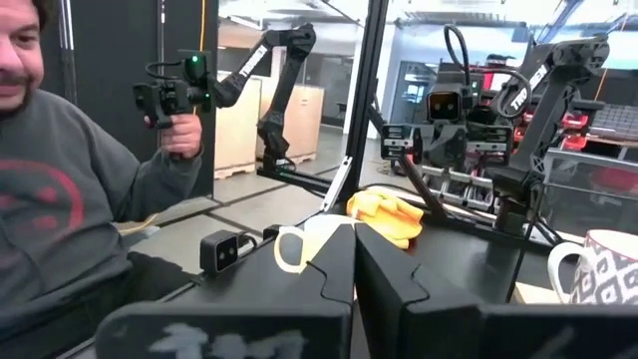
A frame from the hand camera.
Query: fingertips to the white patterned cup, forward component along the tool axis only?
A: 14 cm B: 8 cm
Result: A
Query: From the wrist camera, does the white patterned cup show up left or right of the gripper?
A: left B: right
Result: B
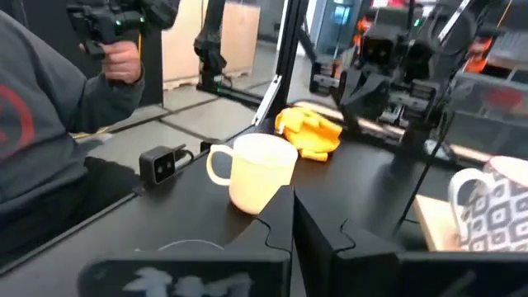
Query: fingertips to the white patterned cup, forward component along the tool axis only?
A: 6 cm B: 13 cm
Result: B
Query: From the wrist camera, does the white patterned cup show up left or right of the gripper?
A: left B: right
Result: B
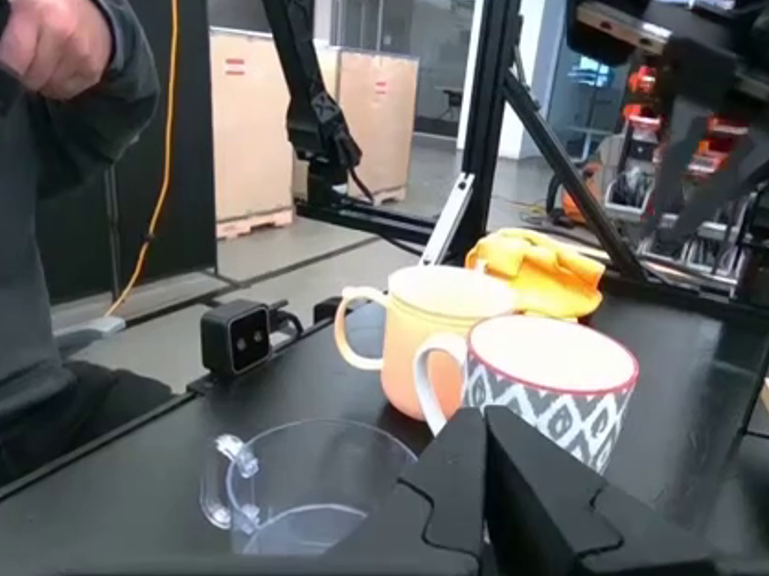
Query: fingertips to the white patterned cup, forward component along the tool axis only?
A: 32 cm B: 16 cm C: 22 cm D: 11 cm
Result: B
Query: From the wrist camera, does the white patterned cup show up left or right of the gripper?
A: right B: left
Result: A
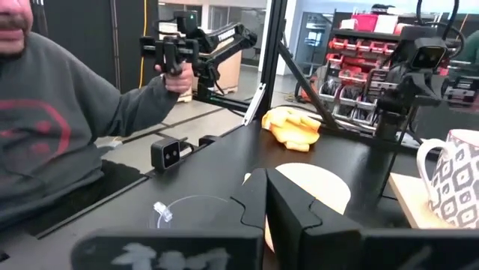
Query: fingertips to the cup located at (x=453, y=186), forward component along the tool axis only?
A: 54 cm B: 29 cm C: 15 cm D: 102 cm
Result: C
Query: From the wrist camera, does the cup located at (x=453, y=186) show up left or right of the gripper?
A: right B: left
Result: A
